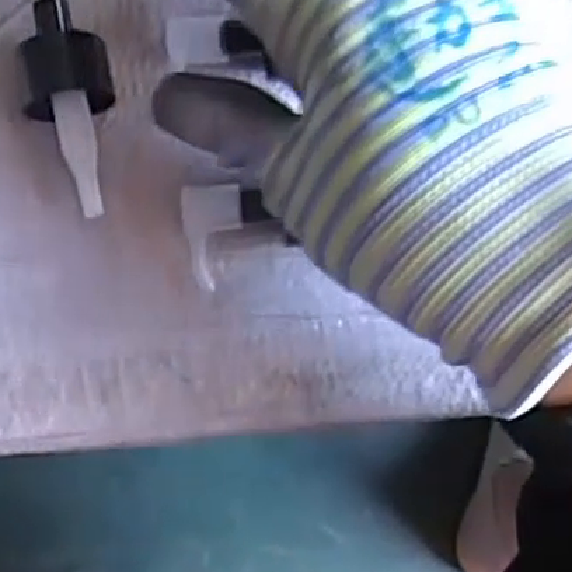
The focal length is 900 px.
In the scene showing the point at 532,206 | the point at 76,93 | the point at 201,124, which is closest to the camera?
the point at 532,206

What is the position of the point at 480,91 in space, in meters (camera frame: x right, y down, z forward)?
(0.046, -0.045, 0.223)

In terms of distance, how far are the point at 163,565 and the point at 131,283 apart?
447mm

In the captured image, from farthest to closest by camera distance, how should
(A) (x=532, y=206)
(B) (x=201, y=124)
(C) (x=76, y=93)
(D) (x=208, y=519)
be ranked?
(D) (x=208, y=519)
(C) (x=76, y=93)
(B) (x=201, y=124)
(A) (x=532, y=206)

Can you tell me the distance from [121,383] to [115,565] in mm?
431

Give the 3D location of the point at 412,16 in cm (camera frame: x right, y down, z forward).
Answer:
(3.0, -6.3, 22.4)

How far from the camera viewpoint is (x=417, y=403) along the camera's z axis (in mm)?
331

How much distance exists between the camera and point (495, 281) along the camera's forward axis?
22.1 cm

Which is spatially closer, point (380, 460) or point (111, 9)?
point (111, 9)

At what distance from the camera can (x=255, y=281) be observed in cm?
33.2

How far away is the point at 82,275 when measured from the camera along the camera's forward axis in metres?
0.321

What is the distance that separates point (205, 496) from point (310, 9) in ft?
1.778

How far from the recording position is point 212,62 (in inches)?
12.41

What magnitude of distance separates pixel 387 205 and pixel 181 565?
55.4cm

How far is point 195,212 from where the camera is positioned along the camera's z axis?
1.033ft

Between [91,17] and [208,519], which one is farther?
[208,519]

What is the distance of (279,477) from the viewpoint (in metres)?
0.724

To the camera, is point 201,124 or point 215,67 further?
point 215,67

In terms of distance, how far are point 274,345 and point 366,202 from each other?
0.112 m

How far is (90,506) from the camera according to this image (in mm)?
700

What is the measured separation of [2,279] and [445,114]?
6.77 inches

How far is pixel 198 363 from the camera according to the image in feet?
1.068

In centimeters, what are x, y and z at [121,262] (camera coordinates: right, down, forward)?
(-5.9, -0.8, 32.4)
